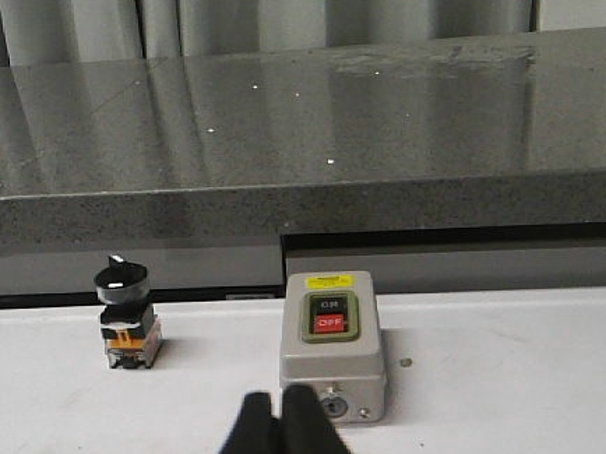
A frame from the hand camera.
Please compute the straight-line distance between the surface at <165, 284> and the surface at <119, 229>. around 2.3 inches
Which is nearer in depth, the surface at <591, 37> or the surface at <119, 229>? the surface at <119, 229>
Q: distance between the surface at <306, 238> and the surface at <38, 414>? around 8.8 inches
